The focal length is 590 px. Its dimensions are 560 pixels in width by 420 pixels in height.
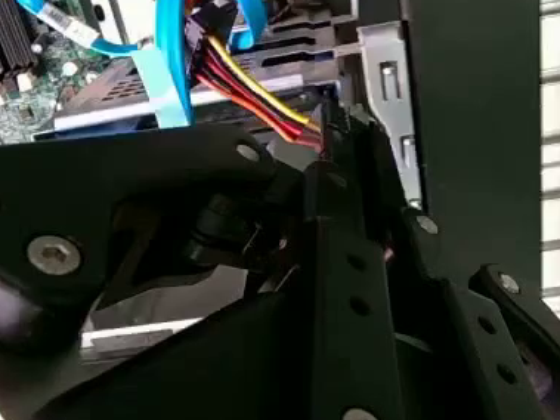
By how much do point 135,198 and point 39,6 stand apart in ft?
0.861

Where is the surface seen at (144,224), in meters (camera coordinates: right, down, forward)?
(-0.023, 0.002, 0.100)

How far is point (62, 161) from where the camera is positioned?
0.088 metres

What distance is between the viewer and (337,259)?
0.092 m

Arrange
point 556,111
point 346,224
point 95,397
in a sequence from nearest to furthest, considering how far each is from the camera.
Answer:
point 95,397, point 346,224, point 556,111

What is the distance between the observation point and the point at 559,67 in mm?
333

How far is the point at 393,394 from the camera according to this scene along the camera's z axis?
2.86 inches

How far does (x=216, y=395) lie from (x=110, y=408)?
0.013 metres

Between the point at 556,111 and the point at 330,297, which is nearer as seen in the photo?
the point at 330,297

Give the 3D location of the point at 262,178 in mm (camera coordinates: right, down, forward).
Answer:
(-3, -6, 113)

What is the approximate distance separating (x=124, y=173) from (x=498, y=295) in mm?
75

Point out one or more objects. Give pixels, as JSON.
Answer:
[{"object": "flat blue data cable", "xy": [173, 31]}]

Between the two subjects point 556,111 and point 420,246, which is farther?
point 556,111

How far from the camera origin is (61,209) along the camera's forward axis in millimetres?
80

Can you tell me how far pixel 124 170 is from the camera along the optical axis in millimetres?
93

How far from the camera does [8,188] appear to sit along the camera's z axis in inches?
3.07

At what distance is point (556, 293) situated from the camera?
41.4 centimetres

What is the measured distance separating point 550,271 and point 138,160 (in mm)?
378
